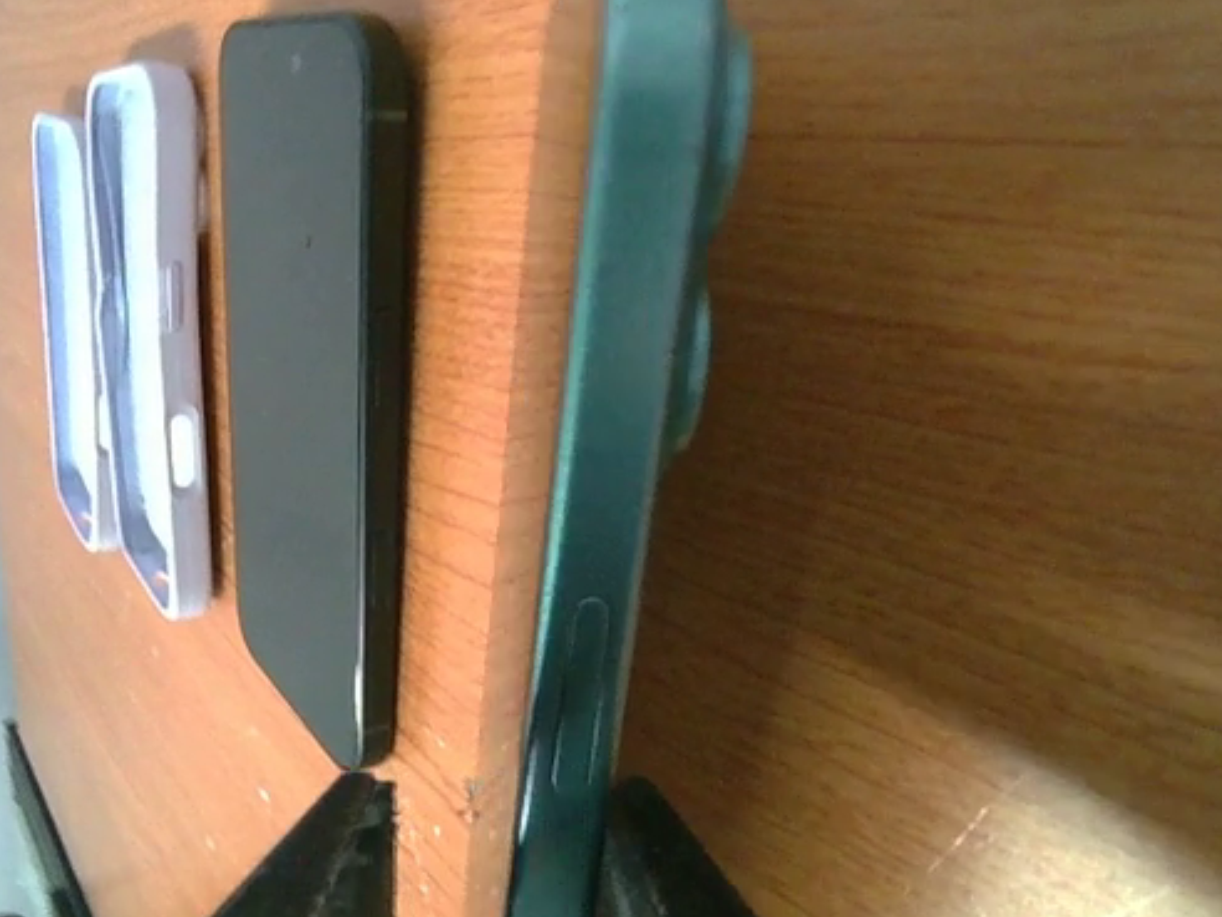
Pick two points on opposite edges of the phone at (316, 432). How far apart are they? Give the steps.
Actual span ≈ 14.4 cm
Edges: (316, 16), (316, 736)
Apparent span = 736 - 16 = 720 px
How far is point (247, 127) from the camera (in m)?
0.195
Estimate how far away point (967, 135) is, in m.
0.086
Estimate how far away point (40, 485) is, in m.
0.516
